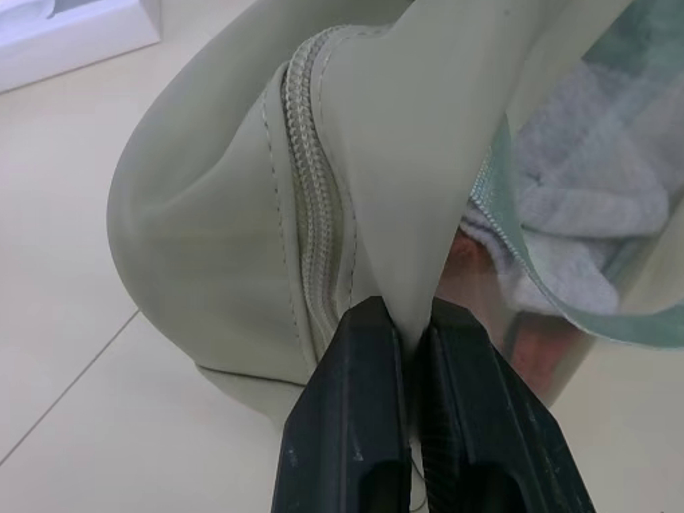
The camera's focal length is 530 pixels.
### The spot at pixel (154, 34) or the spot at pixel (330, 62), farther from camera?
The spot at pixel (154, 34)

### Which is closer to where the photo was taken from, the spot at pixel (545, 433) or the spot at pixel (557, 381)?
The spot at pixel (545, 433)

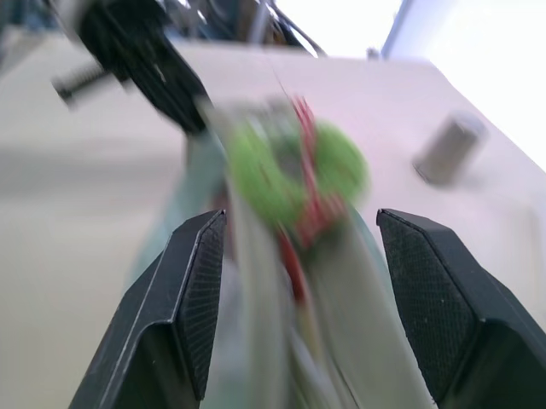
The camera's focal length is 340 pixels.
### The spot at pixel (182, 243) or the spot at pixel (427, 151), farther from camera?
The spot at pixel (427, 151)

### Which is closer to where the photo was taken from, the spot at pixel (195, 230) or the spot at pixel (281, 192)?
The spot at pixel (195, 230)

